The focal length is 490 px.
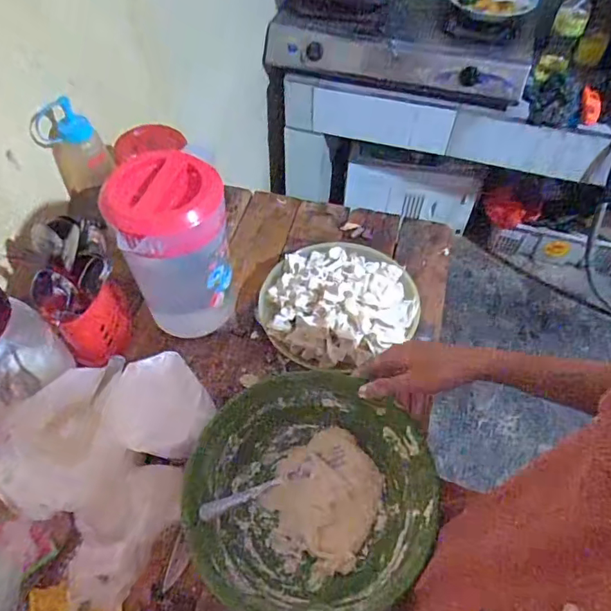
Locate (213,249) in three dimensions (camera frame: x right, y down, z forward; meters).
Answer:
(-0.104, -0.064, 0.552)

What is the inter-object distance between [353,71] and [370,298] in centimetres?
110.3

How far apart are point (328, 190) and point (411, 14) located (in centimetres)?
62.8

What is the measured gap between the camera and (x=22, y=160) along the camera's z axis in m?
0.67

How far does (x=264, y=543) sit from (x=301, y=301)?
0.29 meters

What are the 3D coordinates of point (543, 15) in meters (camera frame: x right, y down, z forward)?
(0.687, -0.839, 1.410)

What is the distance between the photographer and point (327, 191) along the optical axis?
180.2cm

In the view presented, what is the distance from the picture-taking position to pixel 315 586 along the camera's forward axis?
48.2cm

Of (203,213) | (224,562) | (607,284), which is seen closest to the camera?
(224,562)

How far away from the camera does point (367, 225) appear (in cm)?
81.0

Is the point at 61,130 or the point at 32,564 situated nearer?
the point at 32,564

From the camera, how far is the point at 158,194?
52.5 cm

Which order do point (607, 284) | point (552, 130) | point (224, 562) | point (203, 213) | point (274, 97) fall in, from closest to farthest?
point (224, 562) → point (203, 213) → point (552, 130) → point (274, 97) → point (607, 284)

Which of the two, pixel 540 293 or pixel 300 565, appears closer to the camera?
pixel 300 565

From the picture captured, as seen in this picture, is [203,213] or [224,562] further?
[203,213]

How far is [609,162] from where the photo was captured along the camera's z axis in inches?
54.97

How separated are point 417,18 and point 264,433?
1.24 metres

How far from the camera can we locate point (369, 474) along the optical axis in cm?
53.8

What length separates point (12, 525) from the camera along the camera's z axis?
19.66 inches

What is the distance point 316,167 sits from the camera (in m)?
1.70

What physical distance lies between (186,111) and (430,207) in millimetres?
893

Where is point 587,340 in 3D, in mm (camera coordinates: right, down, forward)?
(958, 119, 1658)

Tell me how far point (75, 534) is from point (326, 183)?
1.45m
